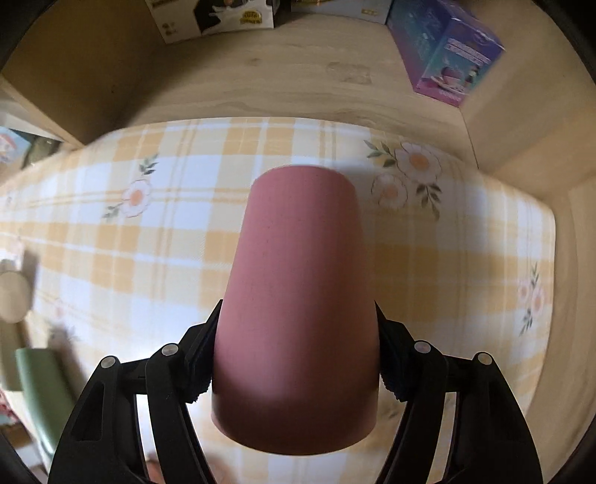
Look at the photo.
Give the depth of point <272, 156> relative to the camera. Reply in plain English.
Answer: 144 millimetres, roughly.
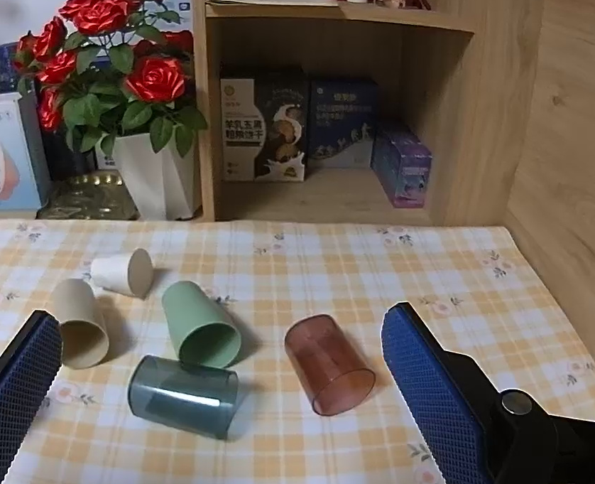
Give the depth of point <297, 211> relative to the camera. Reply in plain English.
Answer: 827 millimetres, roughly.
